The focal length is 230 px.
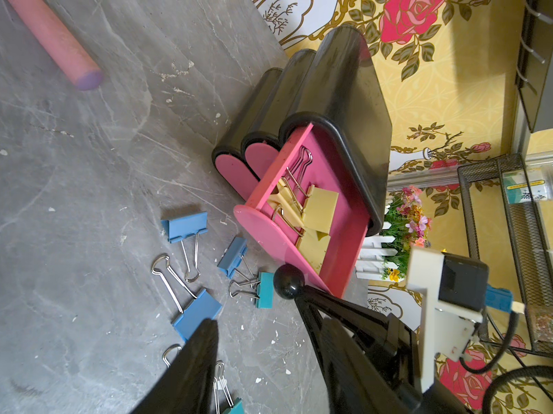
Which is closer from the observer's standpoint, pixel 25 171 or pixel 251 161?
pixel 25 171

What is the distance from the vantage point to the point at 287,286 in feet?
0.72

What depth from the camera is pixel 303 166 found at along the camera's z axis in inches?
10.25

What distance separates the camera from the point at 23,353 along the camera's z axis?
0.17 m

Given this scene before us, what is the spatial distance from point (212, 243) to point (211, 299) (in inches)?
2.62

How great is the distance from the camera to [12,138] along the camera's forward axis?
0.17 metres

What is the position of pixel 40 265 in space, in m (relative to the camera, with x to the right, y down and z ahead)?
(-0.192, 0.044, 0.180)

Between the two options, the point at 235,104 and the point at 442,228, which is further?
the point at 442,228

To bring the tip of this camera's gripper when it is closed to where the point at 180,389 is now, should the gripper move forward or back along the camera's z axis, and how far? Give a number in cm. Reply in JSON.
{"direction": "back", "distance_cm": 3.6}

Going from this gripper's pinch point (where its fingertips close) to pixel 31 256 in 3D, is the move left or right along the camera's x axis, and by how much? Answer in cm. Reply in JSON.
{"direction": "left", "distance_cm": 19.2}

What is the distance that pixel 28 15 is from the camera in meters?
0.17

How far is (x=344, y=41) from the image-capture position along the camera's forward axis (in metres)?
0.29

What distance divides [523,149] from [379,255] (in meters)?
0.45

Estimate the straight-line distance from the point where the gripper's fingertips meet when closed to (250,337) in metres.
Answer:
0.29

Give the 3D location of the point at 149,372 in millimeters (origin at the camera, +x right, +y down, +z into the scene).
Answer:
(-133, 161, 238)

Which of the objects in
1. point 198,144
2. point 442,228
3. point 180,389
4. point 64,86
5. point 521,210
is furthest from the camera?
point 442,228

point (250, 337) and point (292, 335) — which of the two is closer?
point (250, 337)

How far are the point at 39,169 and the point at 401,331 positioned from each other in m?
0.33

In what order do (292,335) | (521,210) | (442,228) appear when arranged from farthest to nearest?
(442,228), (521,210), (292,335)

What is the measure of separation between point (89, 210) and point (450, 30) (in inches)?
25.38

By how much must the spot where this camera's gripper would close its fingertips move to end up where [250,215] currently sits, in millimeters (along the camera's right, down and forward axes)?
(-17, -42, 90)

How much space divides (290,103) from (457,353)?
27.8 cm

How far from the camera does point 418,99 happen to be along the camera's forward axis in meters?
0.59

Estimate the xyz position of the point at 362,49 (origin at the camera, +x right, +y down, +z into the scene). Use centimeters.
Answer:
(11.2, -19.3, 30.3)

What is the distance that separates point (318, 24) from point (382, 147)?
317mm

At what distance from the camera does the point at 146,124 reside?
25.5cm

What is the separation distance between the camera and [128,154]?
0.24 meters
